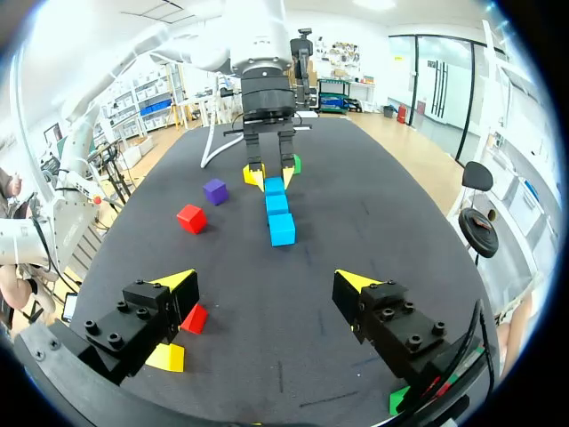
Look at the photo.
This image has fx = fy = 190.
(1) Would you say the spot at (387, 270) or the spot at (177, 287) is farther from the camera?
Solution: The spot at (387, 270).
(2) At what distance from the camera does the spot at (337, 75) appear? Roughly is fine.
Solution: 3.37 metres.
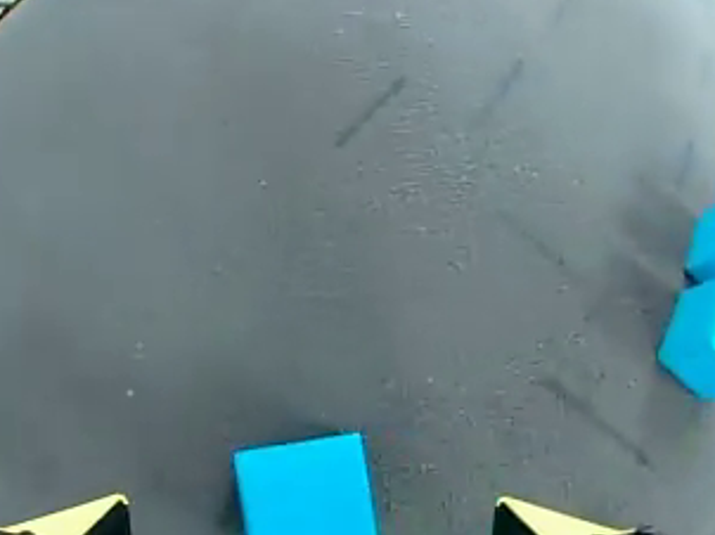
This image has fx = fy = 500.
(3) Would you say the spot at (216, 240) or the spot at (102, 46) is farther from the camera?
Solution: The spot at (102, 46).
(4) At what distance from the camera does the spot at (81, 344) appear? Roughly is fine.
Solution: 0.14 metres.
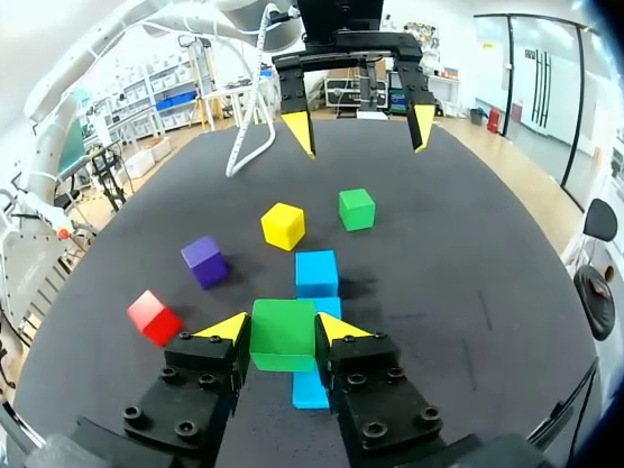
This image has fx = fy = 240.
(5) Would you say the spot at (444, 108) or the spot at (428, 108) is farther from the camera?
Solution: The spot at (444, 108).
(6) At what distance from the camera does the spot at (290, 232) appear? Roughly is fine.
Solution: 0.22 metres.
